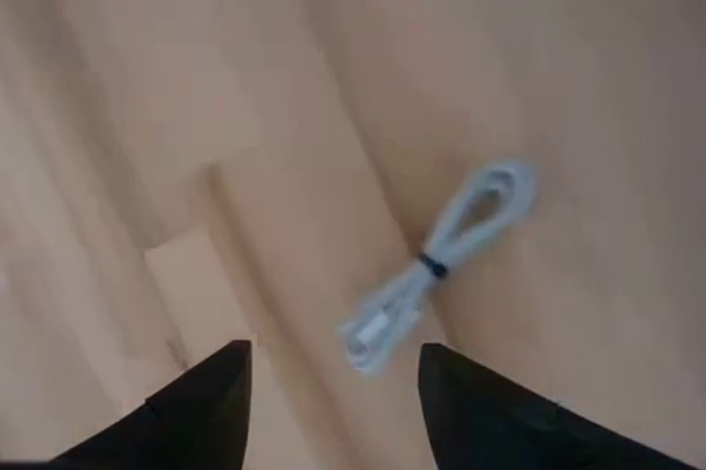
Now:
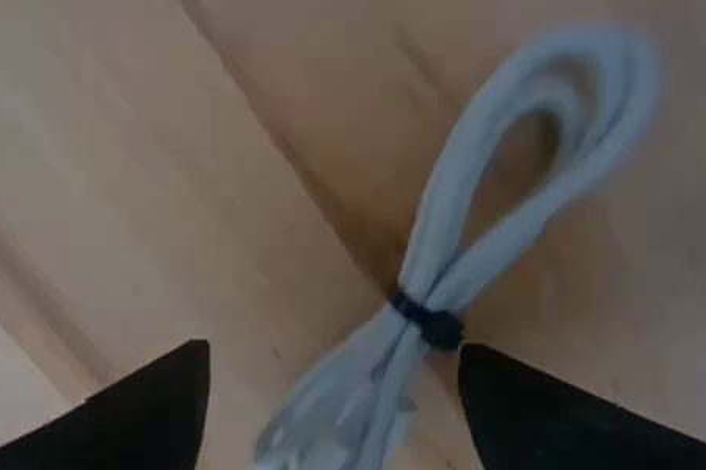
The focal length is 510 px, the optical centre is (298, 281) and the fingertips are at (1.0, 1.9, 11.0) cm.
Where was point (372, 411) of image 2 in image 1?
[401, 307]
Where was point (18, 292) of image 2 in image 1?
[229, 230]
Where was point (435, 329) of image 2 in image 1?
[438, 273]
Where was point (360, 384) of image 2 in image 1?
[396, 297]
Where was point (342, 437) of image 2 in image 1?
[386, 317]
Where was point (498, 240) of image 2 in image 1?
[471, 238]
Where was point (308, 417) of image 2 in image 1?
[370, 304]
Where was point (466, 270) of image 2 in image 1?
[456, 248]
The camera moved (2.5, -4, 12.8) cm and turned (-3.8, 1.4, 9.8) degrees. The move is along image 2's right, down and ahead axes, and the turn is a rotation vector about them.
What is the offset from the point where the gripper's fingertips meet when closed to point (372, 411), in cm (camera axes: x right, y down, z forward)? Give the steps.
Match in image 1: (401, 307)
Lens distortion: small
With the camera's turn undone = (401, 307) rotated by (3.8, -1.4, -9.8) degrees = (388, 257)
Disparity in y = 257 - 411 = -154 px
Pixels from centre = 257 - 281 = -24 px
Depth = (focal length · move down - pixels from centre · move ahead) / disparity = (510 · (-4) - (-24) · 12.8) / (-154) = (-2040 - (-307.2)) / (-154) = -1732.8 / (-154) = 11.3 cm
Right of the camera = (x - centre x) · depth / focal length = (372 - 298) · 11.3 / 510 = 1.6 cm
Down from the camera = (y - centre y) · depth / focal length = (411 - 281) · 11.3 / 510 = 2.9 cm
From the fingertips = (right, down, depth) - fingertips = (1.6, 2.9, 11.3) - (1.0, 1.9, 11.0) = (0.6, 1.0, 0.3) cm
Would the fingertips close on that exact spot? yes
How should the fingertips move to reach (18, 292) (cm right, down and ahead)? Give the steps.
Match in image 1: (229, 230)
Lens distortion: small
With the camera's turn undone = (229, 230) rotated by (3.8, -1.4, -9.8) degrees = (205, 209)
Disparity in x = 205 - 18 = 187 px
Pixels from centre = 205 - 298 = -93 px
Depth = (focal length · move right - pixels from centre · move ahead) / disparity = (510 · 2.5 - (-93) · 12.8) / 187 = (1275 - (-1190.4)) / 187 = 2465.4 / 187 = 13.2 cm
Right of the camera = (x - centre x) · depth / focal length = (18 - 298) · 13.2 / 510 = -7.2 cm
Down from the camera = (y - centre y) · depth / focal length = (292 - 281) · 13.2 / 510 = 0.3 cm
From the fingertips = (right, down, depth) - fingertips = (-7.2, 0.3, 13.2) - (1.0, 1.9, 11.0) = (-8.2, -1.6, 2.2) cm
Would the fingertips close on that exact spot? no
